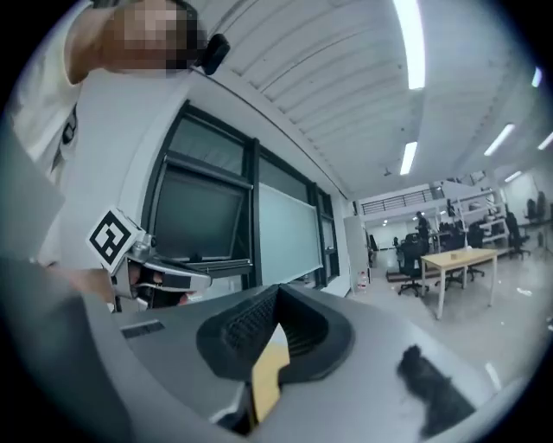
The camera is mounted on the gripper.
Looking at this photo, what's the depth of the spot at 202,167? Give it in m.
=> 0.942 meters
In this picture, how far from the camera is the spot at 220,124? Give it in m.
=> 1.221 meters
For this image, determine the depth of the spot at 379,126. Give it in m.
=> 1.471 meters
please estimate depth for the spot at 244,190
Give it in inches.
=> 53.5 inches
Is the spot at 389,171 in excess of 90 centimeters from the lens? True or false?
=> True
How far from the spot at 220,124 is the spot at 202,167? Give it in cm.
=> 73.9 centimeters
